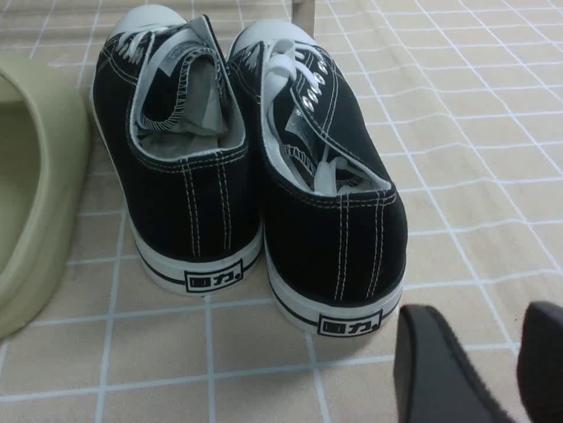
How far back is the spot at pixel 533,144 relative to the spot at pixel 427,333, as seen by the camera?
A: 0.287 m
B: 0.193 m
Answer: A
